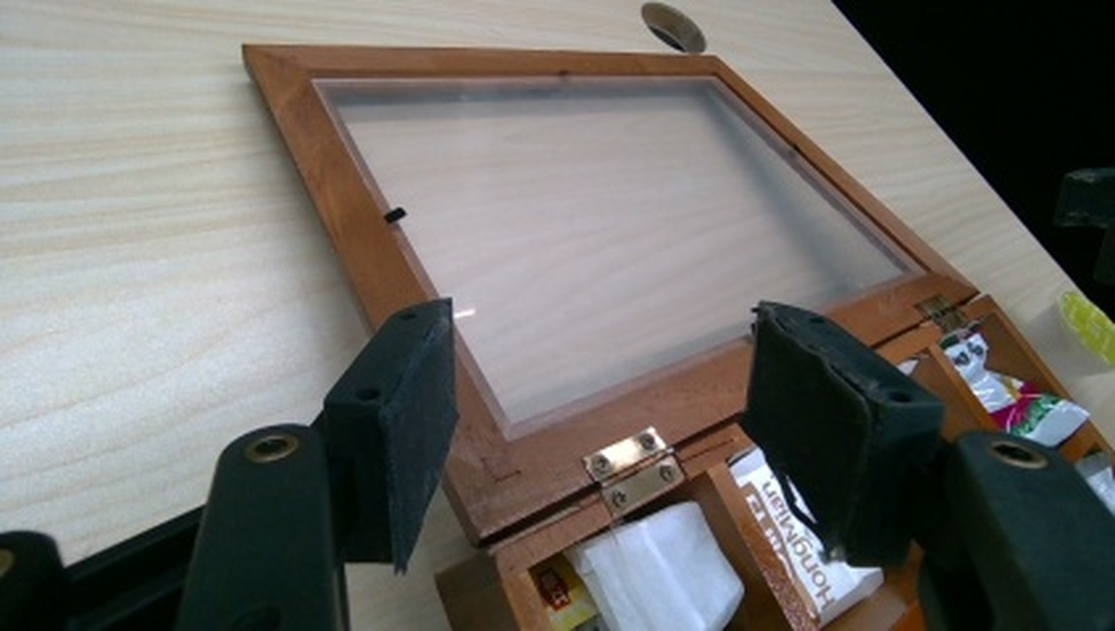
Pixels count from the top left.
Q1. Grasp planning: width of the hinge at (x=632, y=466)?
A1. ~1.5 centimeters.

